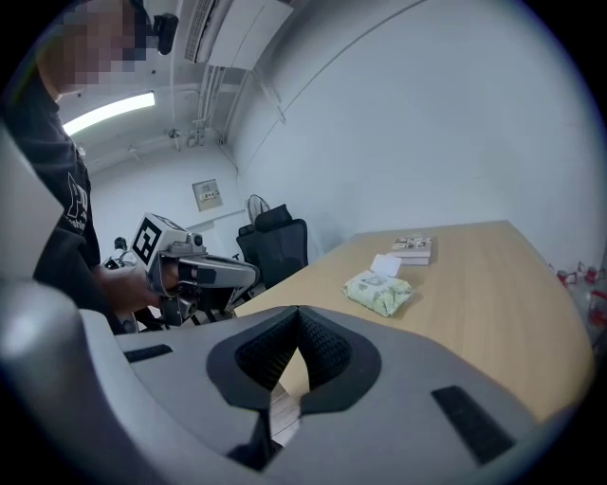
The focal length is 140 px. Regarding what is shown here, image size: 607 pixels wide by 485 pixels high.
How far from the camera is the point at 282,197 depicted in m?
1.807

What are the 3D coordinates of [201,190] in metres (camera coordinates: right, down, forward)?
(-1.920, -0.893, 2.354)

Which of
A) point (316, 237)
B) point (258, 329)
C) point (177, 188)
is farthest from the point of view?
point (177, 188)

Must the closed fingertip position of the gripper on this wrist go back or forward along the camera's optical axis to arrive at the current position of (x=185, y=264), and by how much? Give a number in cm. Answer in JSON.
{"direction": "forward", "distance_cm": 5.2}

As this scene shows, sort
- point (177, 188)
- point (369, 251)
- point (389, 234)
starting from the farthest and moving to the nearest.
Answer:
point (177, 188)
point (389, 234)
point (369, 251)

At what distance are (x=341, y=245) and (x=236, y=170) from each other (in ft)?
9.341

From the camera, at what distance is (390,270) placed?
1.184 feet

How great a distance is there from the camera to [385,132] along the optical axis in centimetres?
69.7

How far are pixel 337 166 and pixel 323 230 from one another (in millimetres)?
637

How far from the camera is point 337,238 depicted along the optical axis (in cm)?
134.2

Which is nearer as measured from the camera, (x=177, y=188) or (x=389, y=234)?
(x=389, y=234)

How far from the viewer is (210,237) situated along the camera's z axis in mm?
2478

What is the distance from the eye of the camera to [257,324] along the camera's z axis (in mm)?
76

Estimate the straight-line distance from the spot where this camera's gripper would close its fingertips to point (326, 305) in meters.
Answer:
0.370

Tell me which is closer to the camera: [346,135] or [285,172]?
[346,135]

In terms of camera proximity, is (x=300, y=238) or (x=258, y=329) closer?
(x=258, y=329)

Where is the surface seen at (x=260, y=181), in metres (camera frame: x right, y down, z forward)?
(-0.644, -0.875, 2.108)

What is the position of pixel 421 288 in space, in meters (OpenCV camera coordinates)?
(0.343, 0.147, 0.326)

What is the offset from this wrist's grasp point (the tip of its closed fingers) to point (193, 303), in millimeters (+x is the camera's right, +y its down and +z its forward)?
(-158, 48, 69)

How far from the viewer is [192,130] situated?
5.950 feet

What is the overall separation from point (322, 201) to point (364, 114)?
2.593 ft

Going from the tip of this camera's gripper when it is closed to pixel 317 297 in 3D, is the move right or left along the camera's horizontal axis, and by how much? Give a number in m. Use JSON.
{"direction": "right", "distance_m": 0.063}

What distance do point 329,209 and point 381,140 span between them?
708 mm

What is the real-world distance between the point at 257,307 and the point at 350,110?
4.341 ft

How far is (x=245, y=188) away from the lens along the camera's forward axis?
8.728 feet

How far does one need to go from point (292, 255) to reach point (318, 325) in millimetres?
1056

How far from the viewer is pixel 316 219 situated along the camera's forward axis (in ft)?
4.838
